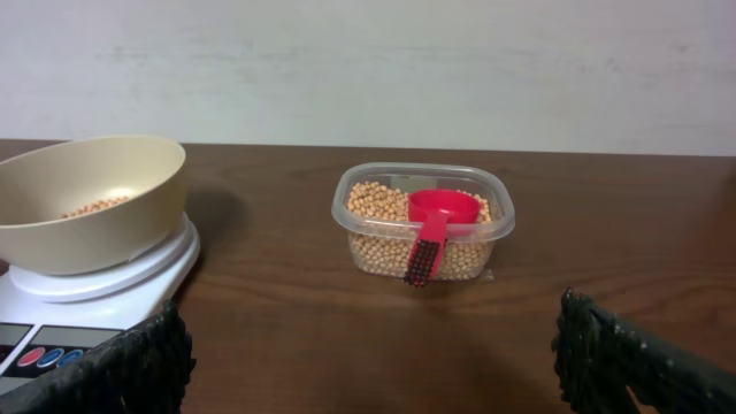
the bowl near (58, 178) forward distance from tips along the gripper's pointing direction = 261 millimetres.
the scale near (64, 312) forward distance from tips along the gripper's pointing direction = 152 millimetres.
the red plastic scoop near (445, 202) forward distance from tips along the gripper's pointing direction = 254 millimetres.
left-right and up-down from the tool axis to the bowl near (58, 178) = Left by 297 millimetres, down by 54 millimetres.
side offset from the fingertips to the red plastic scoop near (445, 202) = Right by 76 millimetres.
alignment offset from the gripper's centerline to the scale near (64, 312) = Left by 233 millimetres, down by 123 millimetres.
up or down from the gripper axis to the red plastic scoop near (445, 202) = Down.
